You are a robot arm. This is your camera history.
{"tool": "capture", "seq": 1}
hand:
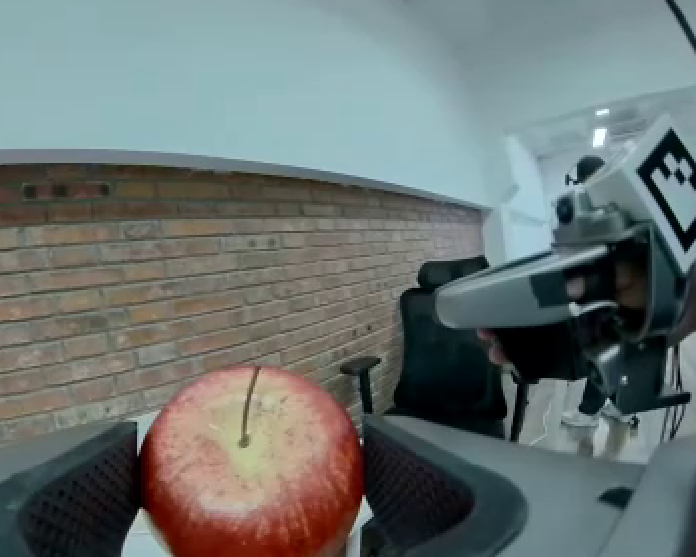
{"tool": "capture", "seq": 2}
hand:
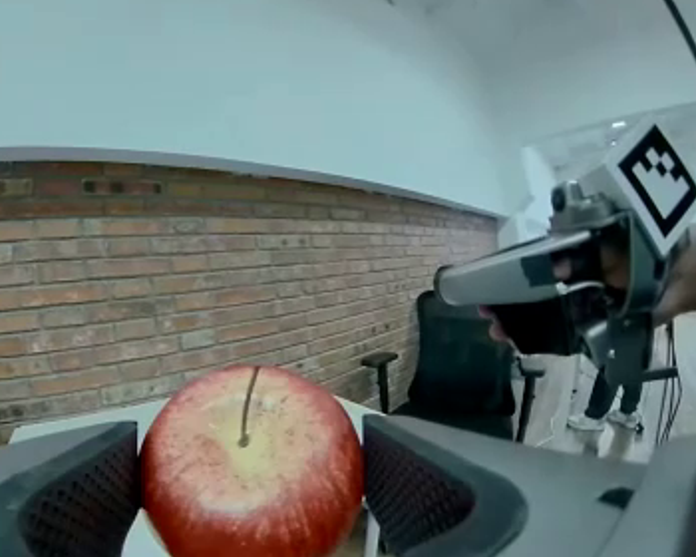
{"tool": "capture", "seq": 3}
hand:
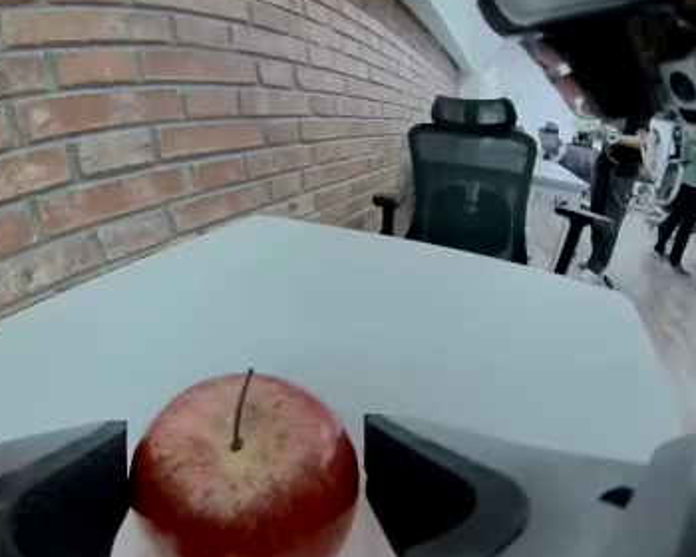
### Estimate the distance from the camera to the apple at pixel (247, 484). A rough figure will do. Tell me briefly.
The depth of the apple at pixel (247, 484) is 0.06 m.

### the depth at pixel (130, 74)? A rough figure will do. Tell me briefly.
The range from the camera to pixel (130, 74) is 0.28 m.

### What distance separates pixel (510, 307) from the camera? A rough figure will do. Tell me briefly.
In camera coordinates, pixel (510, 307) has a depth of 0.30 m.

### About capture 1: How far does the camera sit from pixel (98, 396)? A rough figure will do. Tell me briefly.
The camera is separated from pixel (98, 396) by 0.53 m.

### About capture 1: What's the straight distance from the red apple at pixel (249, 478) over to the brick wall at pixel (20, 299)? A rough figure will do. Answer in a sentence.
The vector from the red apple at pixel (249, 478) to the brick wall at pixel (20, 299) has a length of 0.76 m.

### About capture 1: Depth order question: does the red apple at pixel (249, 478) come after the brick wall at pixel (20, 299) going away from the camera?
No

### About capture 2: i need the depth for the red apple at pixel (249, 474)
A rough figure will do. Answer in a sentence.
The camera sees the red apple at pixel (249, 474) at a depth of 0.07 m.

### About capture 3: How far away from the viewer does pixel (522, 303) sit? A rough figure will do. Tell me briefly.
Measured from the camera, pixel (522, 303) is 0.31 m away.

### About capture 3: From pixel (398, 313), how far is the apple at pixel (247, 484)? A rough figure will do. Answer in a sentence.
A string stretched from pixel (398, 313) to the apple at pixel (247, 484) would measure 0.24 m.

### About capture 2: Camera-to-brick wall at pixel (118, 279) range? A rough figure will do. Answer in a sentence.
The brick wall at pixel (118, 279) lies at roughly 0.61 m from the camera.

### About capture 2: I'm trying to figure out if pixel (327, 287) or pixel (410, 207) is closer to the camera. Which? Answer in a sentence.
Comparing pixel (327, 287) and pixel (410, 207), the smaller distance from the camera belongs to pixel (327, 287).

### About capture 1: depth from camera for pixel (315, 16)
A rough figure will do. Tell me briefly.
The camera depth at pixel (315, 16) is 1.08 m.

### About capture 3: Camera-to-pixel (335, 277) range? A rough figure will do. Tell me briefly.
The range from the camera to pixel (335, 277) is 0.34 m.

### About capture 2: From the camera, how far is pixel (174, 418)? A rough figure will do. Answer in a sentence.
By my estimate, pixel (174, 418) is 0.07 m from the camera.

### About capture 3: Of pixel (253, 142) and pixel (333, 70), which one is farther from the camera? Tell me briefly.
For pixel (333, 70) versus pixel (253, 142), the deeper object is pixel (333, 70).

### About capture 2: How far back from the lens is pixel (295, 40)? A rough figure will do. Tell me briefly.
Looking through the camera, pixel (295, 40) is about 0.95 m away.

